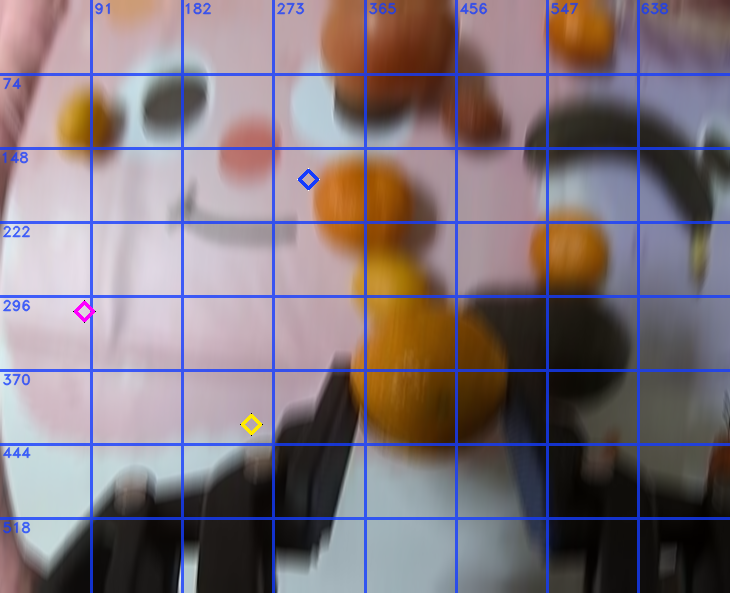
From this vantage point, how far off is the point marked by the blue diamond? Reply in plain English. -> Around 8.5 in.
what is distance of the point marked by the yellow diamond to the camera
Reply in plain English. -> The point marked by the yellow diamond sits about 8.1 in away.
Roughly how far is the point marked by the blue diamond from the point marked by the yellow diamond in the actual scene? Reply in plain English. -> Straight line: 4.8 in.
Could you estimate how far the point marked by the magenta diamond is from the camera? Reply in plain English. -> It's 8.1 in away.
